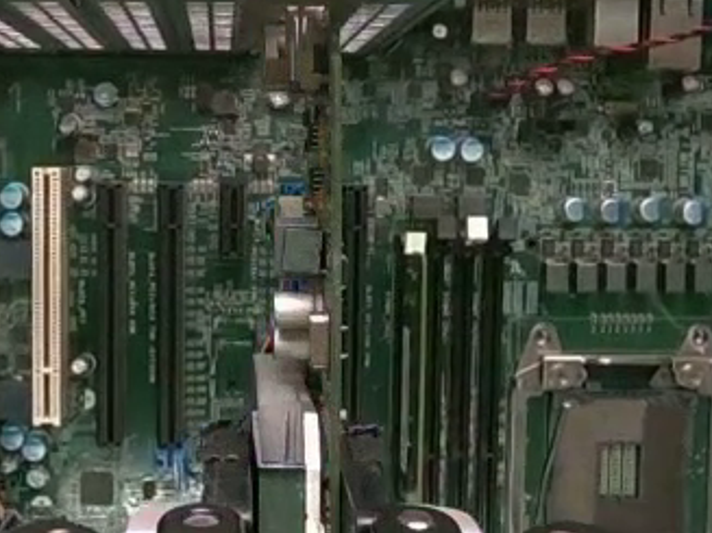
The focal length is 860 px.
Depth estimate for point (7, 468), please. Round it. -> 0.28m
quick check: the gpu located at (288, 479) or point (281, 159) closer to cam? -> the gpu located at (288, 479)
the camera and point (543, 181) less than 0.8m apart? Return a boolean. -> true
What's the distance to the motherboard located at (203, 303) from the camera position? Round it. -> 0.29m
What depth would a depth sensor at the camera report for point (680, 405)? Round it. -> 0.32m
